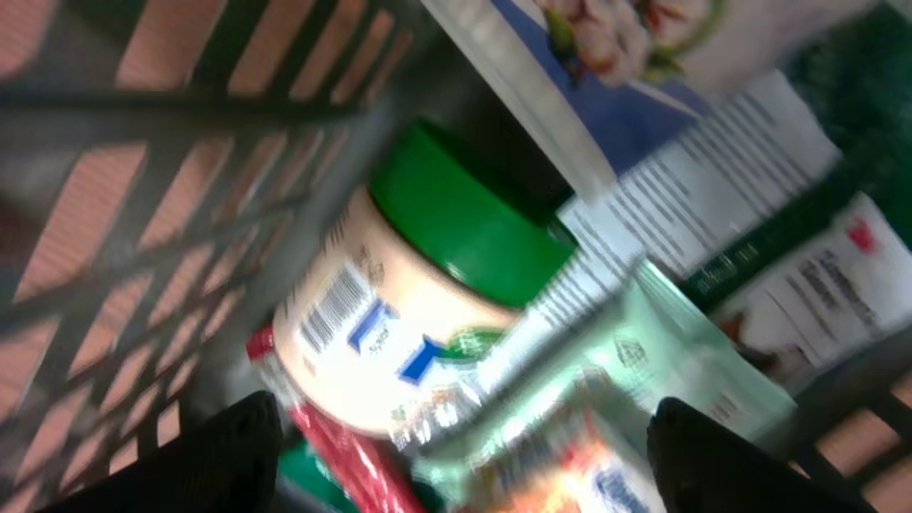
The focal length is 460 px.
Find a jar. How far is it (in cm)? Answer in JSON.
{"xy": [442, 255], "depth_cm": 11.4}
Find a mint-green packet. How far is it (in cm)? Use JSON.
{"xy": [650, 354], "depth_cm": 17.0}
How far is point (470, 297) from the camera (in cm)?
11.9
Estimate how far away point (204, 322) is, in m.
0.156
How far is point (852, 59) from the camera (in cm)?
14.7
